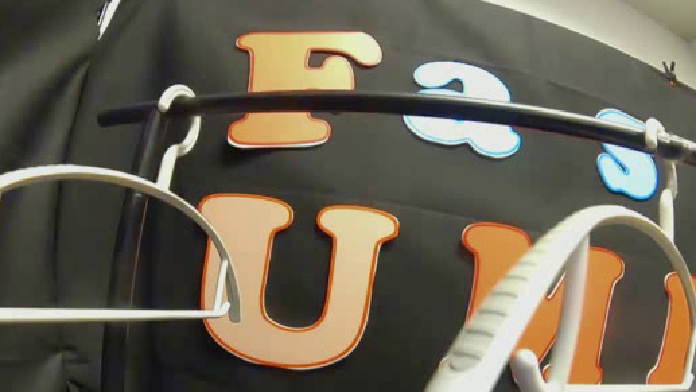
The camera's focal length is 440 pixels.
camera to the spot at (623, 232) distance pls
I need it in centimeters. 71.7 centimeters.
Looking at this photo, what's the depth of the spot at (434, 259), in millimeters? 665 millimeters.
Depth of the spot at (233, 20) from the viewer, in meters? 0.774 meters.
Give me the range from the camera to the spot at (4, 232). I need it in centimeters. 46.0 centimeters.
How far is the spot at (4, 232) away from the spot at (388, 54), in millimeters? 721 millimeters.
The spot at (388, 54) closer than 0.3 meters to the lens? No.
